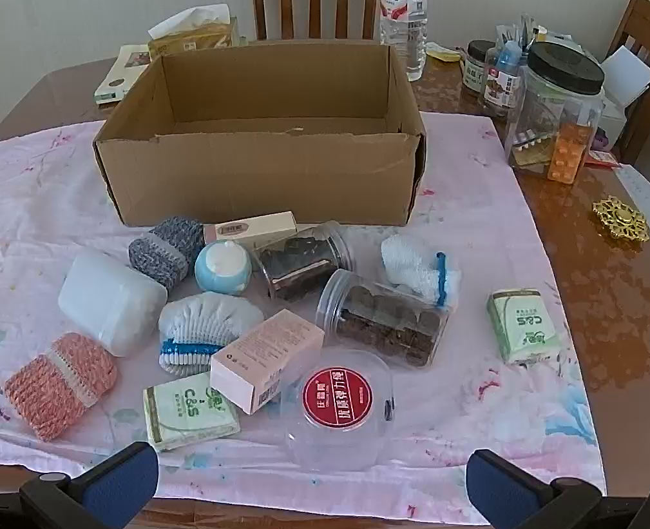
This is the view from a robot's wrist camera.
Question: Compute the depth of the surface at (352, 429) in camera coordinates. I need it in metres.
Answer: About 0.283 m

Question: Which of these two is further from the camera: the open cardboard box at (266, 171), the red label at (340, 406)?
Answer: The open cardboard box

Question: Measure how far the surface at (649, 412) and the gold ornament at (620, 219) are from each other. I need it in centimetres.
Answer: About 24.0 cm

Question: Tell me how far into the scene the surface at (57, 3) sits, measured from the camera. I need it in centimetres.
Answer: About 128.7 cm

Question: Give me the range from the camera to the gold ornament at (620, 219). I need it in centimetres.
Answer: About 47.7 cm

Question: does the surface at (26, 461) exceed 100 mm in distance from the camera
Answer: Yes

